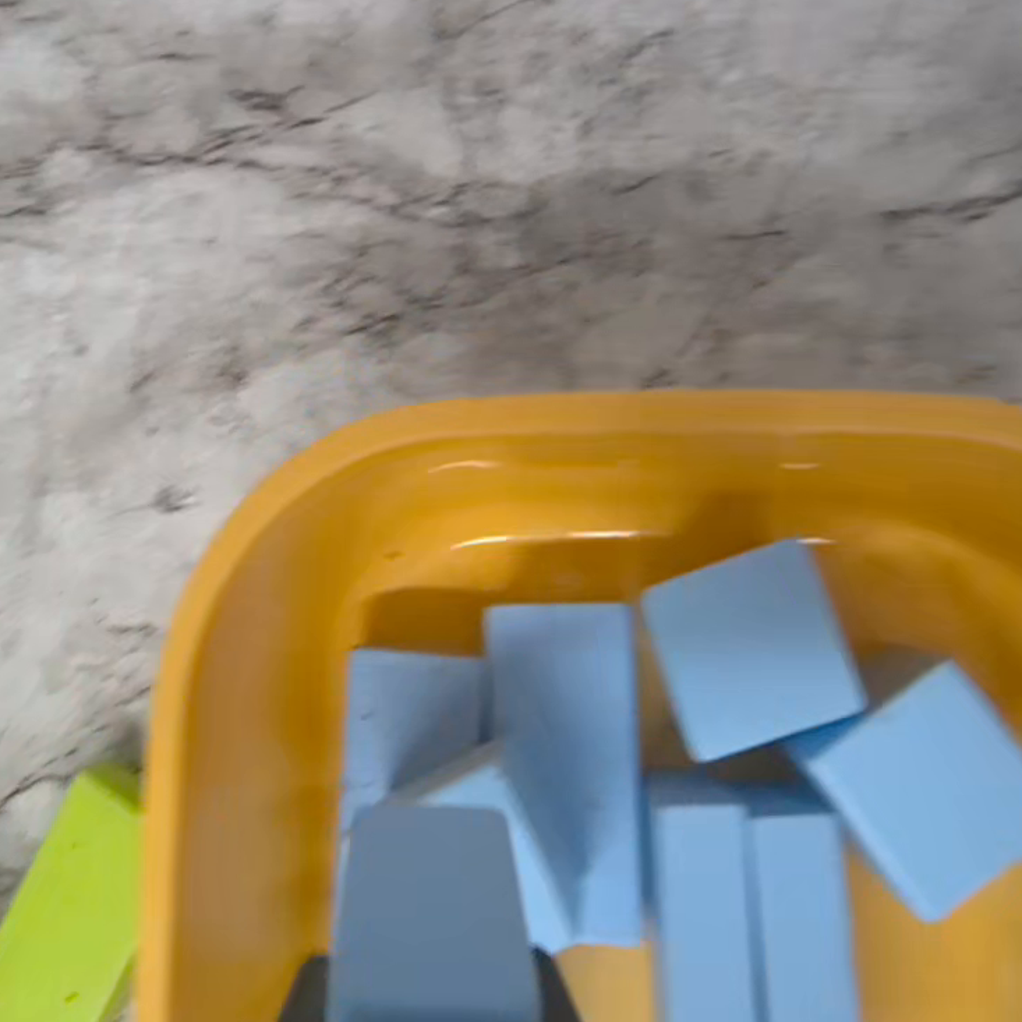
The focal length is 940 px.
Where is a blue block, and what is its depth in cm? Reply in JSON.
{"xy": [930, 781], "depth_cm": 15.8}
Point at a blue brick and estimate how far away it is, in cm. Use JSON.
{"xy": [559, 649], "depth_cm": 18.7}
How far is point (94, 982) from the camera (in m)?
0.203
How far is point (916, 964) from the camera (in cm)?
18.3
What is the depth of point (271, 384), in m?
0.224
